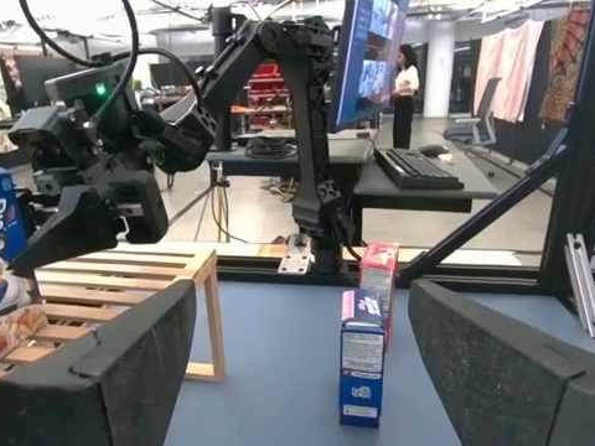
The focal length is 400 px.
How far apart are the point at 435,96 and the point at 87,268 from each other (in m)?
4.950

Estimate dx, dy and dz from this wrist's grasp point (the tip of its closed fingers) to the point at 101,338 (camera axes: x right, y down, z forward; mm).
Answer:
(-36, 0, -42)

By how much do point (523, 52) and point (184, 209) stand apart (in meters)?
3.737

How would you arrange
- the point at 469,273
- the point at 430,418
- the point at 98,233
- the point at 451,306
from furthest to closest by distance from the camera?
the point at 469,273
the point at 430,418
the point at 98,233
the point at 451,306

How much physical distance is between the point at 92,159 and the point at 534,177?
1.936ft

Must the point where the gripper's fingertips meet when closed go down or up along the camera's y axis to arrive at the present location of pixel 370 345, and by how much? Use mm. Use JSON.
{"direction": "down", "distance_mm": 92}

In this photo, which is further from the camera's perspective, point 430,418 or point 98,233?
point 430,418

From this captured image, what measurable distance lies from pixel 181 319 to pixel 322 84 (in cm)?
53.8

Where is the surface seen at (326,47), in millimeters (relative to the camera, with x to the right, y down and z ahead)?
(38, -238, 549)

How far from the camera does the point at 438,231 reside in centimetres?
297.2

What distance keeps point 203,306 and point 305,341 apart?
18.4 cm

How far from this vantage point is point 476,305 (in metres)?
0.091

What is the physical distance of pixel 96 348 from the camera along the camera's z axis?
64 mm

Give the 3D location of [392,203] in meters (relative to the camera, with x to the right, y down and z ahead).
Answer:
(0.242, -0.050, 1.063)

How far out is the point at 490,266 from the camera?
717 mm

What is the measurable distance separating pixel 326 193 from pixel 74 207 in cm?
41.4

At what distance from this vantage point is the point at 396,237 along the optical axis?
9.431 feet

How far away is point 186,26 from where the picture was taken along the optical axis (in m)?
4.999

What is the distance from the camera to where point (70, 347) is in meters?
0.065

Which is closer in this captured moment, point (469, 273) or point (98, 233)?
point (98, 233)

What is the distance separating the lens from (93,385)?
0.179ft

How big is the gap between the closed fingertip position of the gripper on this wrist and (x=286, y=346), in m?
0.455

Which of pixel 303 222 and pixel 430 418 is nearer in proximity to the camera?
pixel 430 418

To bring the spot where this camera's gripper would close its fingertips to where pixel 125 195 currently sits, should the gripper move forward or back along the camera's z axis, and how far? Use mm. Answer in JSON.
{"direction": "forward", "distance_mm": 200}

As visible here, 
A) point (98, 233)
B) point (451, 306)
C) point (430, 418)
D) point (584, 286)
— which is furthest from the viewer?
point (584, 286)

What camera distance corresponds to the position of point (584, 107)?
56.7 centimetres

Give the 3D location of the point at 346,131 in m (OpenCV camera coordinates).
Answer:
(0.175, -0.334, 1.494)
